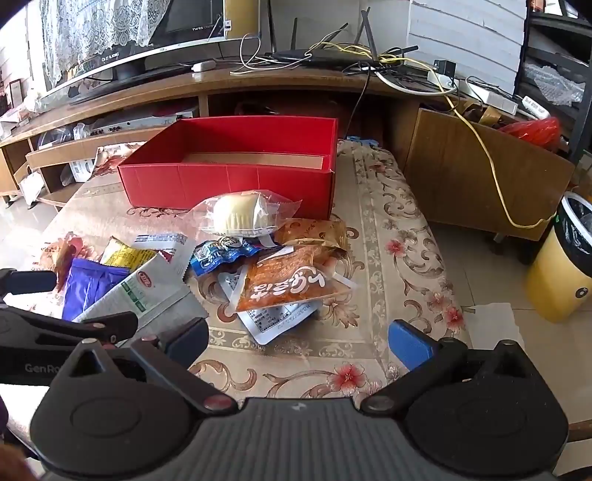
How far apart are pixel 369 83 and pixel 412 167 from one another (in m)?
0.17

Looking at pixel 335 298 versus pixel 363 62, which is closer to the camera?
pixel 335 298

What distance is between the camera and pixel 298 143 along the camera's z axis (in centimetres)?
42.3

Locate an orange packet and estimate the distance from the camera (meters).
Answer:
(292, 281), 0.191 meters

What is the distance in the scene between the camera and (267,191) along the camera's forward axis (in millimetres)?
288

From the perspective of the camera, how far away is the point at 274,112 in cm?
50.5

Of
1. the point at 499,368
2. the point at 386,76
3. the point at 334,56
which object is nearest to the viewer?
the point at 499,368

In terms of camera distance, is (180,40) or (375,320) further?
(180,40)

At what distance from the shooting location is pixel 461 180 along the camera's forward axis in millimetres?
449

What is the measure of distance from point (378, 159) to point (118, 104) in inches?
19.89

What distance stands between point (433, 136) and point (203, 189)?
387 mm

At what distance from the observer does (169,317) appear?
205mm

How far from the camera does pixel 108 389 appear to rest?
50mm

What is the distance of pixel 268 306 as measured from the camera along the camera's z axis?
0.18 metres

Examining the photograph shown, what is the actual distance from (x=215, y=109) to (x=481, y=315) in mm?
711

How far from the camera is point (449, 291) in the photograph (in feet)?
0.82

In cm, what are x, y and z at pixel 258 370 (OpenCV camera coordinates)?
(-3.2, 8.8, 19.9)

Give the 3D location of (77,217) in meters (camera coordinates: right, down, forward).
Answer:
(-0.343, -0.061, 0.321)

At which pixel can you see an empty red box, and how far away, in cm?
(229, 185), 29.3 cm
